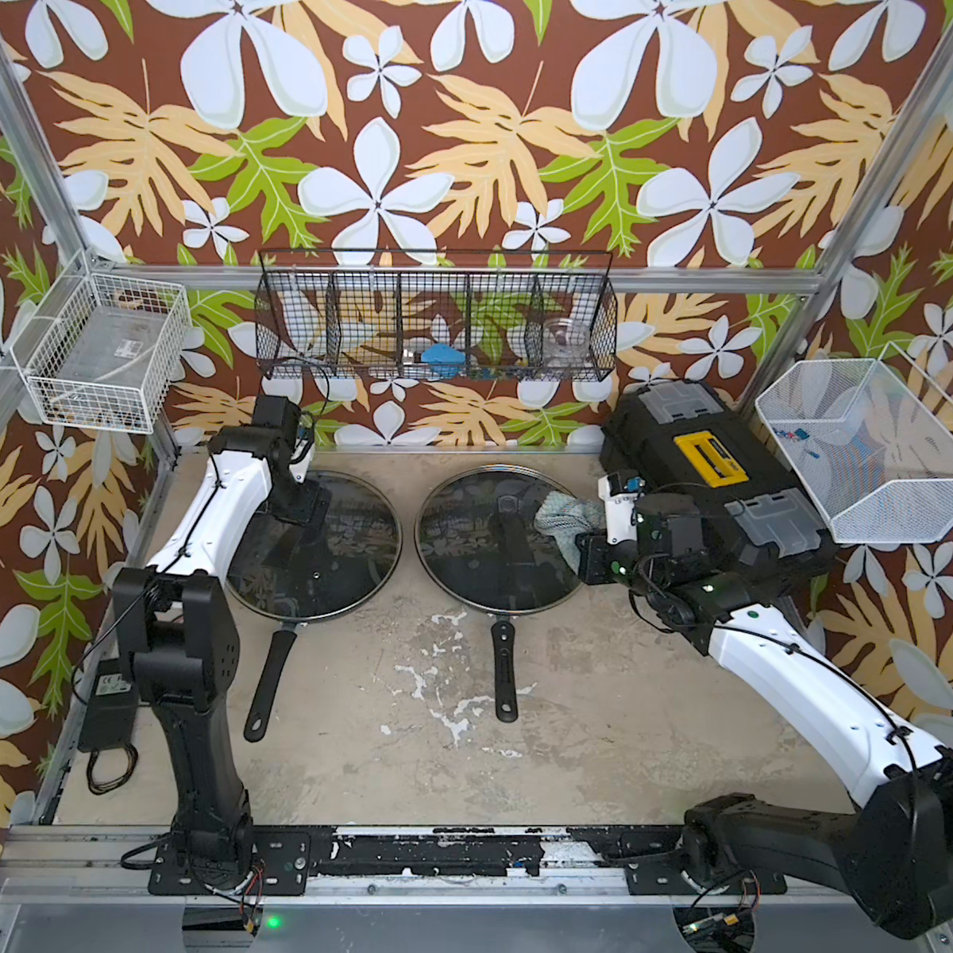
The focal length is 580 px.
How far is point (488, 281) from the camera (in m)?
0.938
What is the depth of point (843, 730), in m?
0.455
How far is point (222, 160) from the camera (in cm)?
83.0
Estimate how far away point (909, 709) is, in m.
0.791
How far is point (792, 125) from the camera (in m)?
0.800
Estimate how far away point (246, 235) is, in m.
0.913
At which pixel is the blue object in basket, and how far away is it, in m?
(445, 359), 0.962 m
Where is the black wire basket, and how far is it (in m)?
(400, 314), 0.997 m
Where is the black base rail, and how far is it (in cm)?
(251, 864), 69.6 cm
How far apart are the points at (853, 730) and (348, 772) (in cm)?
61.6
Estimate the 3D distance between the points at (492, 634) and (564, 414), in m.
0.541
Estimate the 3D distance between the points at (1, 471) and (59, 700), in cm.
36.9
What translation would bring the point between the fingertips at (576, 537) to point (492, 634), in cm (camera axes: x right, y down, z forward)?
-11.6, 15.1, 4.0
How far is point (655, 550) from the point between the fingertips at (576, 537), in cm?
20.4
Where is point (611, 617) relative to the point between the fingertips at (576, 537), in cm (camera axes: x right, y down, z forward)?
9.9, 14.3, 14.2
